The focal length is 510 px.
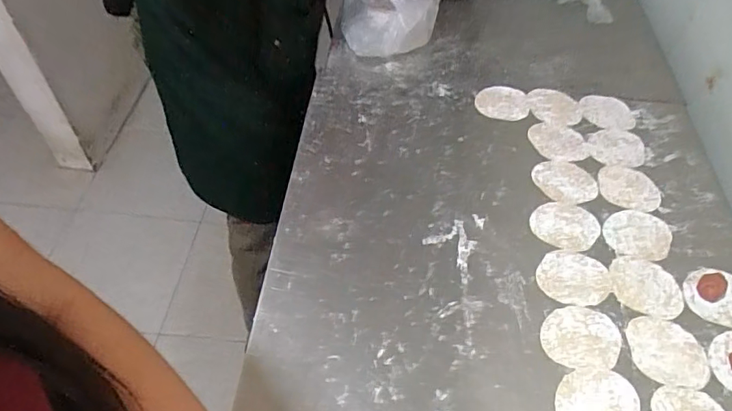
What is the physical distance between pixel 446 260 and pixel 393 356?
0.464 feet

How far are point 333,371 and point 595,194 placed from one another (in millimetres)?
427

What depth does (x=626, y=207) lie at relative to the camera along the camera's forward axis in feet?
2.174

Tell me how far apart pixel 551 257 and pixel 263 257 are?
654mm

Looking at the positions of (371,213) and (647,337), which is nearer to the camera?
(647,337)

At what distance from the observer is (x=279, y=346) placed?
53.4 centimetres

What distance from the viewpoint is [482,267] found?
60.2cm

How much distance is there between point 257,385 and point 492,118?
51.4 cm

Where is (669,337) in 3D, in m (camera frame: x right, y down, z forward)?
(0.340, 0.148, 0.544)

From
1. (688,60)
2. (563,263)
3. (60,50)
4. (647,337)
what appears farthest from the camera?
(60,50)

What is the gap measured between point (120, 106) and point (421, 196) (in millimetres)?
1297

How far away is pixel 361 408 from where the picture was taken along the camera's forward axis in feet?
1.606

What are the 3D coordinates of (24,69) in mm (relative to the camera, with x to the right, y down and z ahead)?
(-958, -376, 1534)

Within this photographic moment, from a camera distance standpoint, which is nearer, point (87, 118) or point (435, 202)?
point (435, 202)

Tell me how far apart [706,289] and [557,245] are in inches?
7.01

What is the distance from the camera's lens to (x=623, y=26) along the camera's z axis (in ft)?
3.152

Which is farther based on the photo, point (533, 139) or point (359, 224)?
point (533, 139)

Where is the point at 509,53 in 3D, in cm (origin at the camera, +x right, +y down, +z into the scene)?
(25.1, -26.2, 90.0)

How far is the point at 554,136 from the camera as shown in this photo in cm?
75.6

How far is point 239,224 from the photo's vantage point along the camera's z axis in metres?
1.070

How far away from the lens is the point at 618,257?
615mm

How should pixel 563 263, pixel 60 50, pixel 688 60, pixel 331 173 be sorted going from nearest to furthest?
pixel 563 263 < pixel 331 173 < pixel 688 60 < pixel 60 50

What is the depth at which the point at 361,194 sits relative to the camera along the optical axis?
676 millimetres
